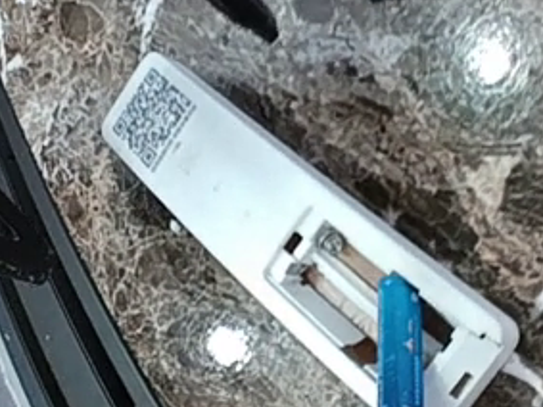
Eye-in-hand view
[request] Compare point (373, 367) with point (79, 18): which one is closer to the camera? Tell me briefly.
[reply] Point (373, 367) is nearer the lens.
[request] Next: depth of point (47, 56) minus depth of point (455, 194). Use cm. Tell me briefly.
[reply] My estimate is 11.8 centimetres.
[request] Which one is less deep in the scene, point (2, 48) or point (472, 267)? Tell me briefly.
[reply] Point (472, 267) is nearer the lens.
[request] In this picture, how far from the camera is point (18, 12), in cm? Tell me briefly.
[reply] I'd estimate 31.4 centimetres.
